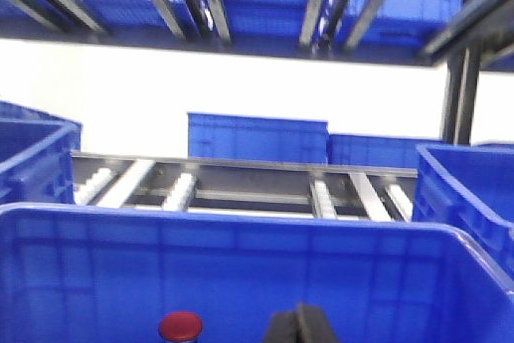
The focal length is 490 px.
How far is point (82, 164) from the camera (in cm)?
109.9
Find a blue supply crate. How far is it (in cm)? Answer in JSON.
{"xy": [242, 138], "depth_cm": 150.0}
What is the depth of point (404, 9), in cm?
156.9
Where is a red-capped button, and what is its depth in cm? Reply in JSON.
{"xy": [179, 327], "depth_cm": 43.0}
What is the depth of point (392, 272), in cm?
47.3
